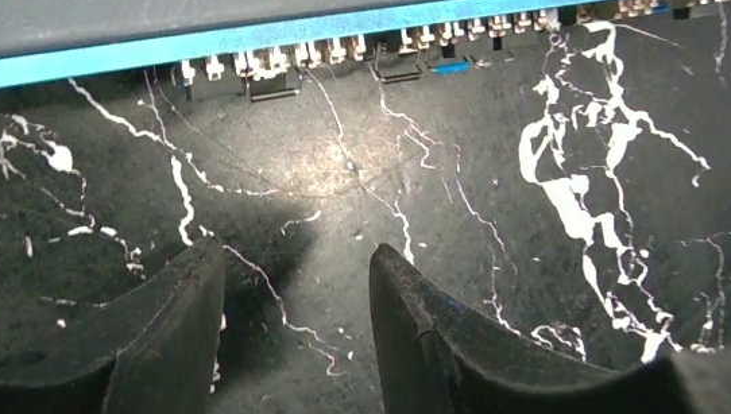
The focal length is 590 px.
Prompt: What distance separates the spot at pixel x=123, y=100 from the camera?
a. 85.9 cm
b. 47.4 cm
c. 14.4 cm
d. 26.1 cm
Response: c

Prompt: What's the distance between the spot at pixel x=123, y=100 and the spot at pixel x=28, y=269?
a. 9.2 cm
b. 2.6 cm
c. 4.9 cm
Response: c

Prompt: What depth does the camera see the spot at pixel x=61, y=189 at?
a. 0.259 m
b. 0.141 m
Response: b

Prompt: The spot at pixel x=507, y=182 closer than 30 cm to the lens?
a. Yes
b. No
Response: a

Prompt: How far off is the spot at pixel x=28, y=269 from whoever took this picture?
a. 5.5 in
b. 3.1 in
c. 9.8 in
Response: a

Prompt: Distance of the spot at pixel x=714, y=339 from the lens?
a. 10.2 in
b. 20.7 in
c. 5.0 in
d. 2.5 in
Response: a

